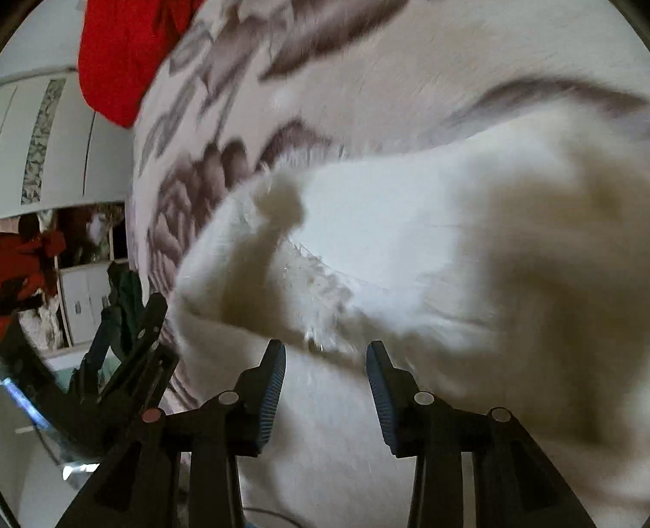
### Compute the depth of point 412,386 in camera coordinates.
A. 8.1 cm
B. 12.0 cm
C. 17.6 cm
A

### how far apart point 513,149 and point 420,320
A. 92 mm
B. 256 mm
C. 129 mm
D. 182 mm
A

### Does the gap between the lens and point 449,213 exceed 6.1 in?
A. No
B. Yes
A

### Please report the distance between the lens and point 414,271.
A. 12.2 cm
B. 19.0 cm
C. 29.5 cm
A

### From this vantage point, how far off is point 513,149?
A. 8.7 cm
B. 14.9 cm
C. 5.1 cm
A

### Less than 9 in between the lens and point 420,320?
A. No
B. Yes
B

